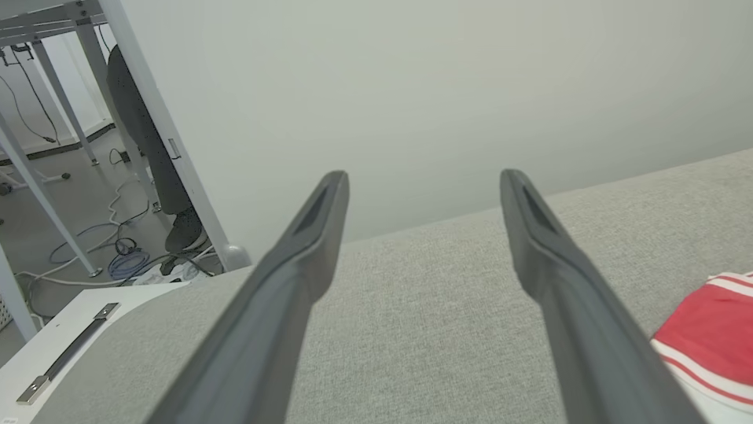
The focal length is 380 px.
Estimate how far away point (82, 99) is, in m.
2.38
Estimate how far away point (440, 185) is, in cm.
67.3
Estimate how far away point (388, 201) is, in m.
0.68
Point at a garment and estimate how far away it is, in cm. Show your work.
Pixel: (175, 202)
Opposite edges: (108, 60), (179, 212)
Apparent size = √((179 - 108)² + (212 - 60)²) = 168 px
Real size ≈ 44.1 cm
Distance from the camera = focal length × real size / apparent size = 380 × 44.1 / 168 = 99.8 cm
